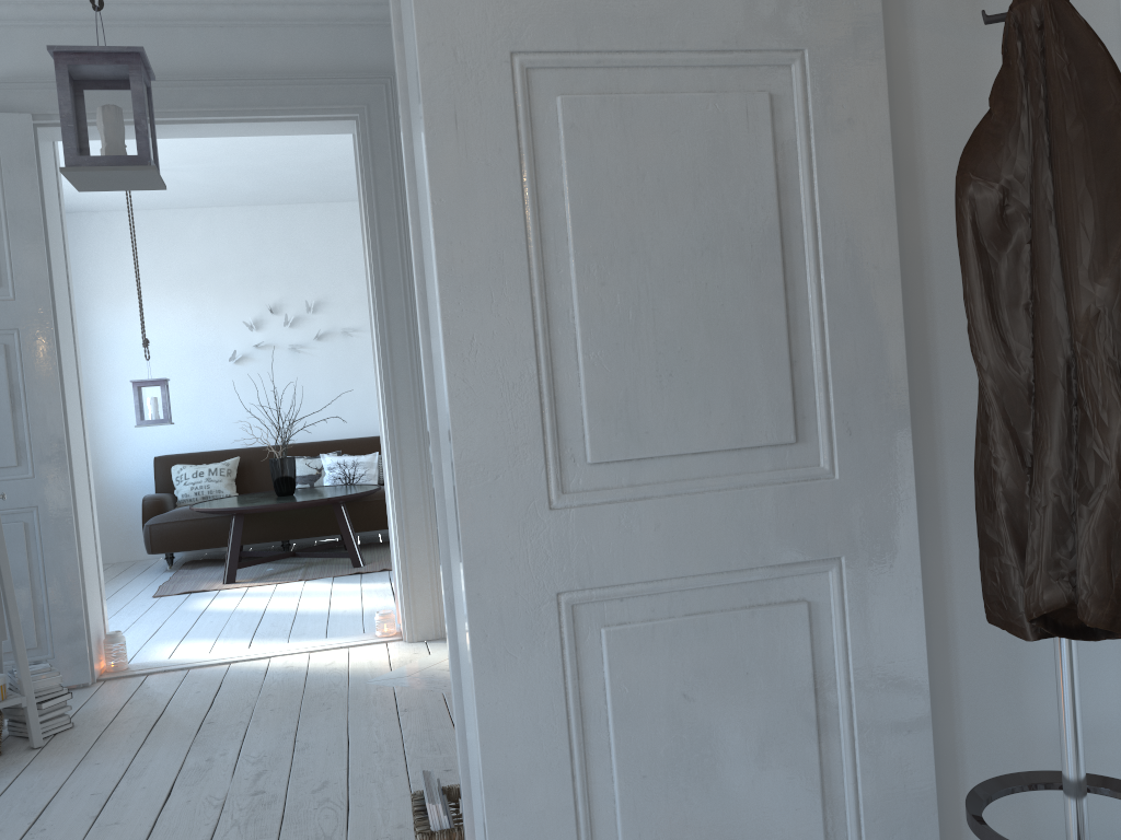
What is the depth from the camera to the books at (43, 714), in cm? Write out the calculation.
Edges: (3, 712), (71, 706)
Real size across the line of sight ≈ 24.3 cm
Size in pixels = √((71 − 3)² + (712 − 706)²) = 68 px
Focal length ≈ 970 px
Depth = focal length × real size ÷ size in pixels = 970 × 24.3 ÷ 68 = 346.6 cm
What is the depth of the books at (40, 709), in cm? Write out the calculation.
Edges: (3, 712), (68, 704)
Real size across the line of sight ≈ 23.1 cm
Size in pixels = √((68 − 3)² + (712 − 704)²) = 65 px
Depth = focal length × real size ÷ size in pixels = 970 × 23.1 ÷ 65 = 344.7 cm
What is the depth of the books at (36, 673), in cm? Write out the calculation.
Edges: (6, 673), (60, 673)
Real size across the line of sight ≈ 18.9 cm
Size in pixels = 60 − 6 = 54 px
Depth = focal length × real size ÷ size in pixels = 970 × 18.9 ÷ 54 = 339.5 cm
